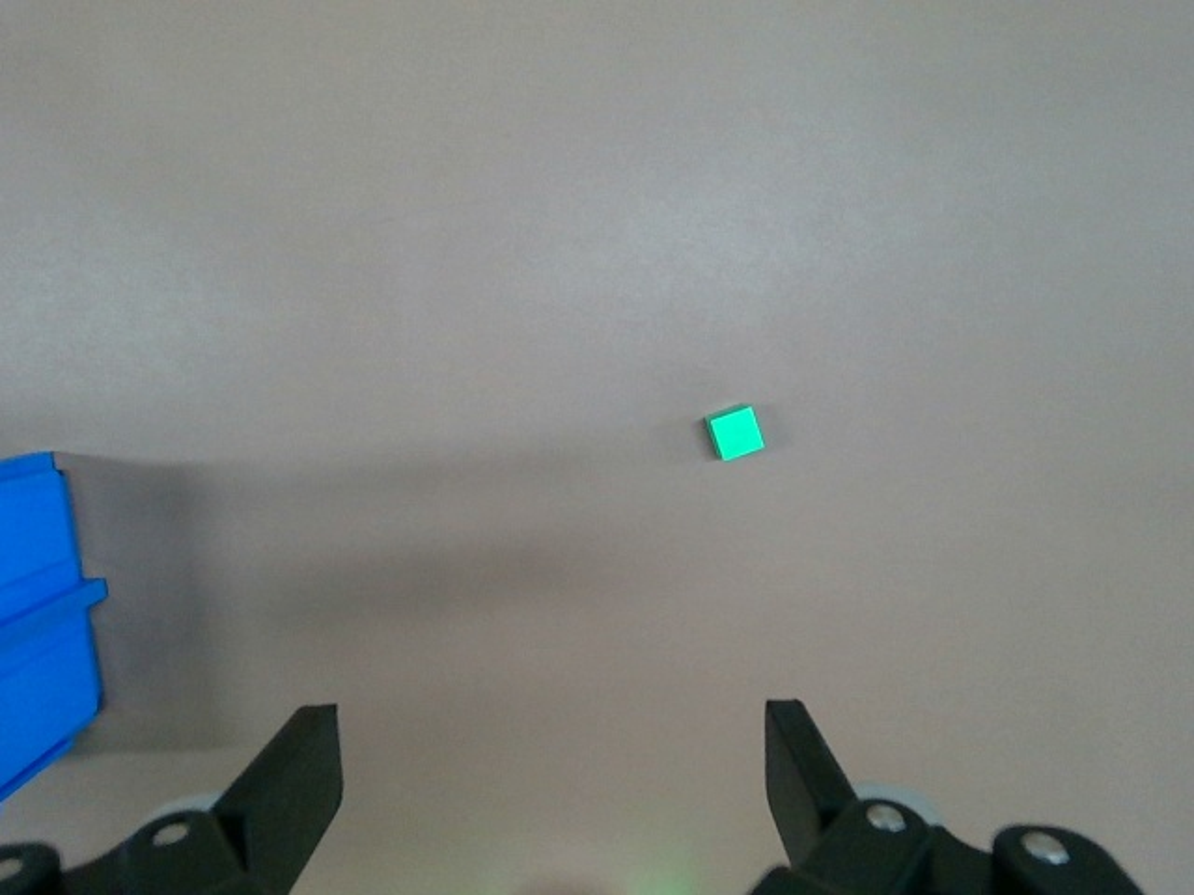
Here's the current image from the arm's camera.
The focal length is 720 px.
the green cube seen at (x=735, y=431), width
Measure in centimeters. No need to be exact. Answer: Approximately 4 cm.
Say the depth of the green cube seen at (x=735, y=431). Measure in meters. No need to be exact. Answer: Approximately 0.58 m.
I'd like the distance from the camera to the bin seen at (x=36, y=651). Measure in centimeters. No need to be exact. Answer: Approximately 57 cm.
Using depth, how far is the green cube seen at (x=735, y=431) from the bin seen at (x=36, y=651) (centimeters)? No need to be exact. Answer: Approximately 58 cm.
